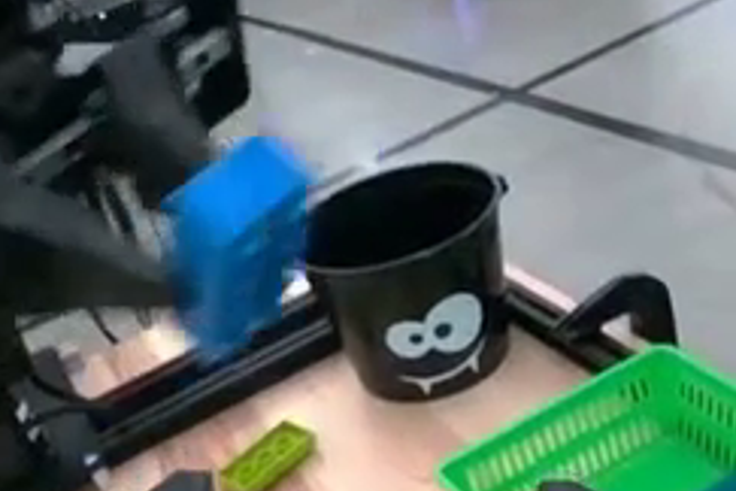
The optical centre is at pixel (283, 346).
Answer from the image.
<question>How is the black cup positioned relative to the camera? Give its x, y, z in m, where the axes are x right, y up, z forward.</question>
<answer>(0.088, -0.011, 0.644)</answer>
